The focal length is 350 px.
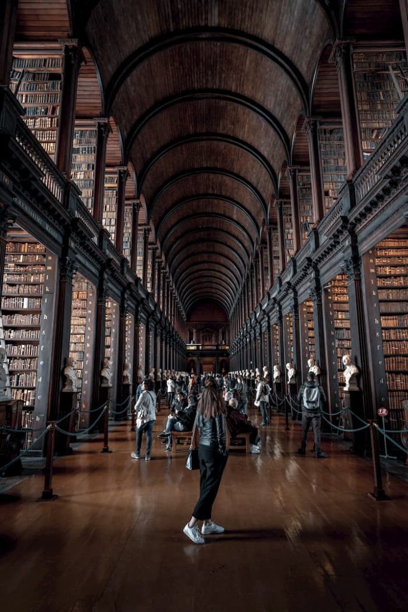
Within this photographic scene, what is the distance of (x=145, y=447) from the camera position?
20.1 feet

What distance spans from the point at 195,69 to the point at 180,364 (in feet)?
85.1

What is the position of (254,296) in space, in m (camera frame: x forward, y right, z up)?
(20.75, 2.96, 0.58)

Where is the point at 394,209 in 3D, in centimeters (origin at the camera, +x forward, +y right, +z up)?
(490, 265, 134)

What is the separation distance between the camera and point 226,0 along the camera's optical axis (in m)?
8.77

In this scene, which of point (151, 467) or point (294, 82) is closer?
point (151, 467)

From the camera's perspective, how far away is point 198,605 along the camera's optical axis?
1.85 meters

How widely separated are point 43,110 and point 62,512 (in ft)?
22.3

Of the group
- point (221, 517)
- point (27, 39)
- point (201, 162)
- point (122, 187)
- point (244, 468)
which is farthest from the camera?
point (201, 162)

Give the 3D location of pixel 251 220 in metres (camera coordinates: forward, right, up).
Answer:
(19.25, 2.58, 4.65)

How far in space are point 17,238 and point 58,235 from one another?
1.30 meters

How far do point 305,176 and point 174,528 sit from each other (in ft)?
35.1

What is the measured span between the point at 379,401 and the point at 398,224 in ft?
8.86

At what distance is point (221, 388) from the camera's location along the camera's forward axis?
13.7 m

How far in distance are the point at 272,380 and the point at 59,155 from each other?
393 inches

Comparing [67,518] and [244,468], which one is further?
[244,468]

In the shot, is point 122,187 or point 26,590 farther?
point 122,187

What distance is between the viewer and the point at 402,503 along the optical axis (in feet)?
11.1

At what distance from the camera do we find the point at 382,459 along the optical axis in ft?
17.1

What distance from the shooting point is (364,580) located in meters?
2.08

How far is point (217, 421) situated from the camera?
2.67m

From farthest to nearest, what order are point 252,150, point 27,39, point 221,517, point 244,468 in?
point 252,150 → point 27,39 → point 244,468 → point 221,517

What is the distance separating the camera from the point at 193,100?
39.5 feet
